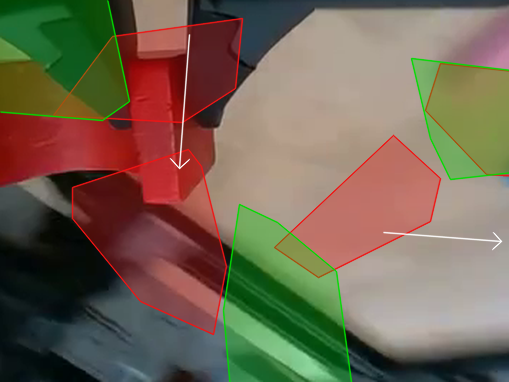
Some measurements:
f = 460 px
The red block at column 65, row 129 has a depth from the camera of 10.9 centimetres.
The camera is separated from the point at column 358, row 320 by 52.6 centimetres.
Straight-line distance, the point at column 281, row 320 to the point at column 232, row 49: 53.4 centimetres.
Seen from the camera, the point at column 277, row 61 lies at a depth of 30.8 centimetres.
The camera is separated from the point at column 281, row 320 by 57.1 centimetres.
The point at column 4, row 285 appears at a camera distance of 39.6 centimetres.
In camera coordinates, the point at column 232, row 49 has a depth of 6.9 centimetres.
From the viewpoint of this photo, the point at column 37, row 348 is 38.6 centimetres away.
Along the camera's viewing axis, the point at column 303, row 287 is 51.7 centimetres out.
